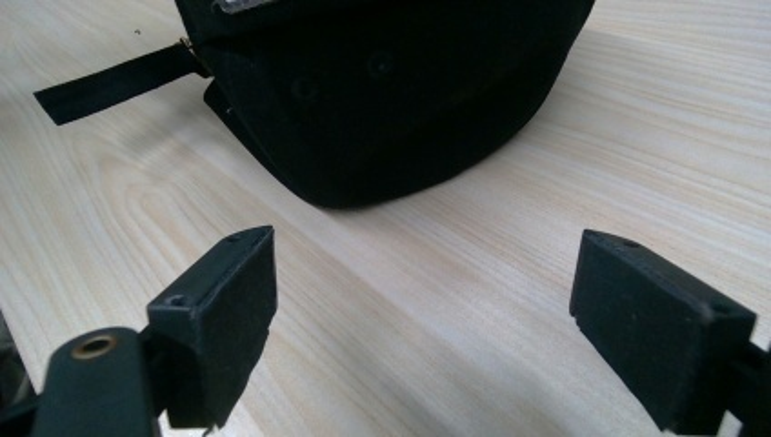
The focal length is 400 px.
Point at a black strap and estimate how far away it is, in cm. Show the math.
Position in the image: (84, 95)
Edges: (114, 67), (126, 99)
Apparent size = sqrt((126 - 114)^2 + (99 - 67)^2) = 34 px
True size: about 1.6 cm
Distance = focal length * true size / apparent size = 400 * 1.6 / 34 = 18.8 cm
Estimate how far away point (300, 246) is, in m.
0.165
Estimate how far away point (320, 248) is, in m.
0.163
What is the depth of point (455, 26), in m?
0.128
